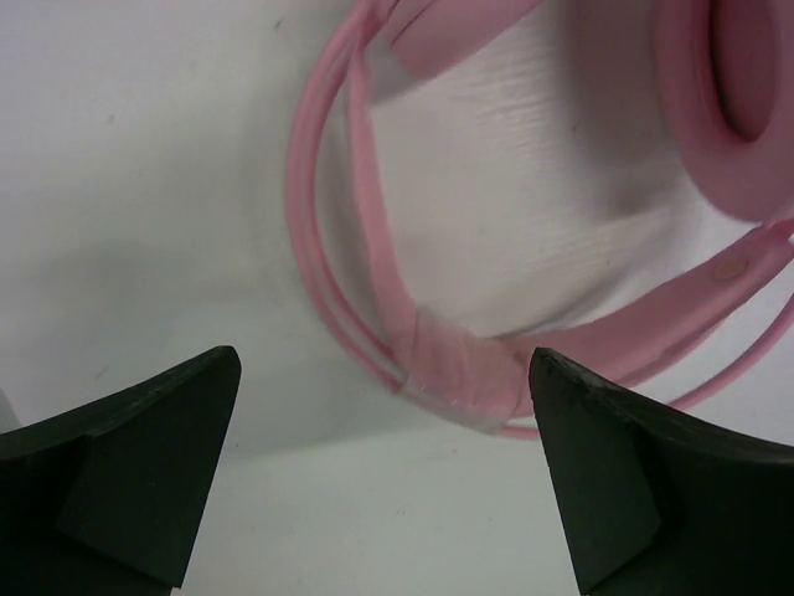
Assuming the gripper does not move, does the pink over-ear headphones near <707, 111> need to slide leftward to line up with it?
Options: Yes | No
Yes
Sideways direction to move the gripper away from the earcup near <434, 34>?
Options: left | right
left
